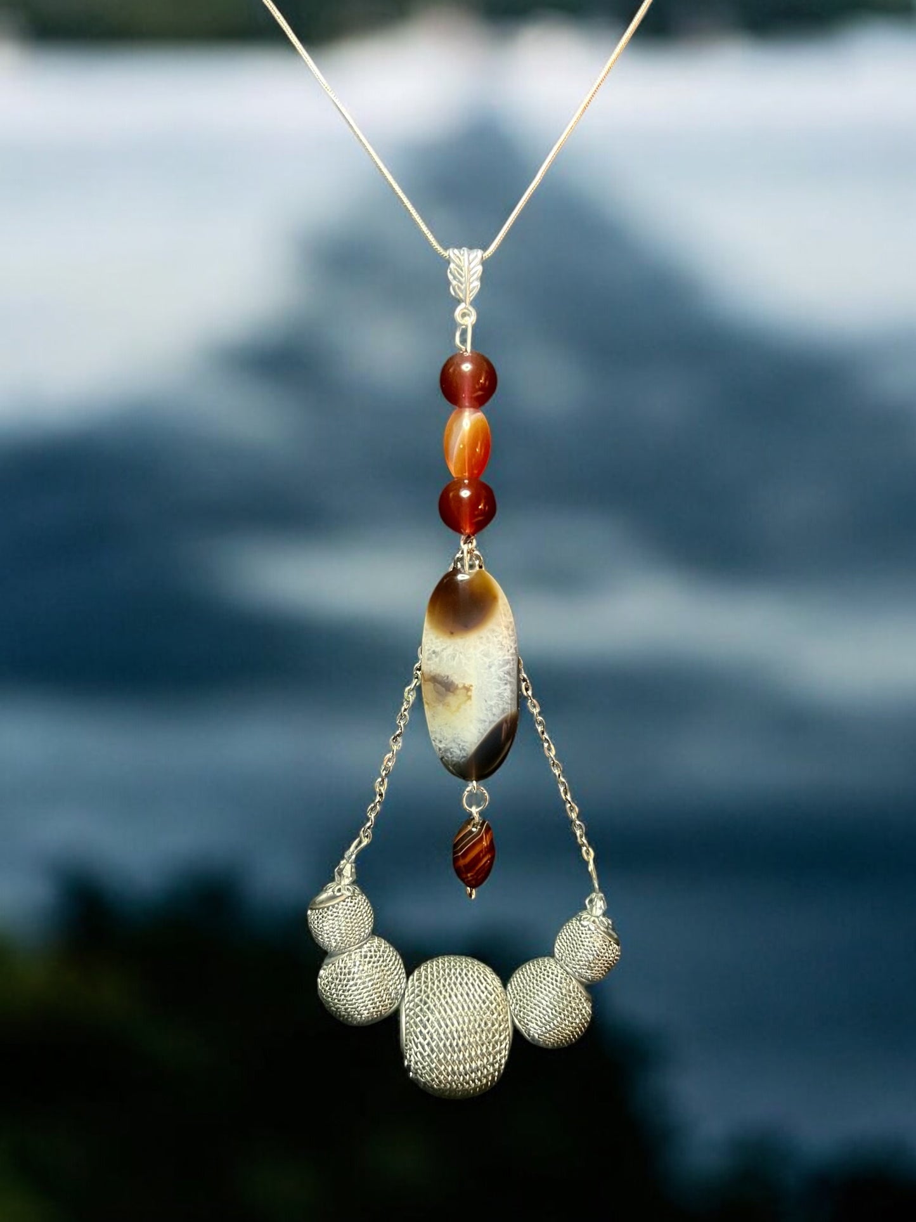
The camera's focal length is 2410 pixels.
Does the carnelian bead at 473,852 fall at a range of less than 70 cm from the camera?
Yes.

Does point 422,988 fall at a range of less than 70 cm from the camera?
Yes.

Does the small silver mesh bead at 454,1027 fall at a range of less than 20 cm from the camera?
No.

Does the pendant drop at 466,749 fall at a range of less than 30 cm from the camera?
No.

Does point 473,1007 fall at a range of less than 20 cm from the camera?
No.

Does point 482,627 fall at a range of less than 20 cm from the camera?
No.

